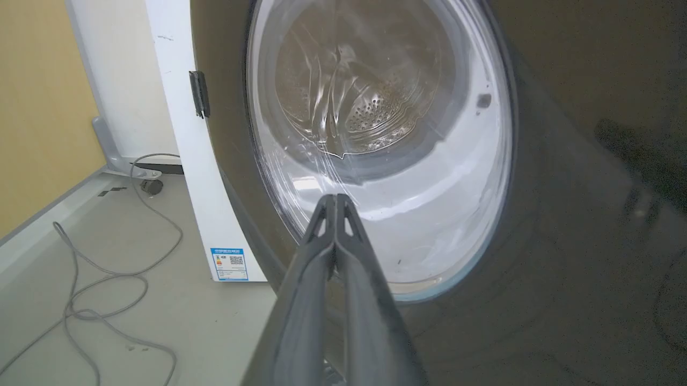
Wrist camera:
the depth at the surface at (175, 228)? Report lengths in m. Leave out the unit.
0.814
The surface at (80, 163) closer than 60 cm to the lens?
No.
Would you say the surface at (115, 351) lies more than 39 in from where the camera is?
No.
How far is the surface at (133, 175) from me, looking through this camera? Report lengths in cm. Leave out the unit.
96.4
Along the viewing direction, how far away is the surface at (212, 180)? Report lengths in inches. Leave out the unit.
18.7
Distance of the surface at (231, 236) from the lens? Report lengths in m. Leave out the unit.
0.551
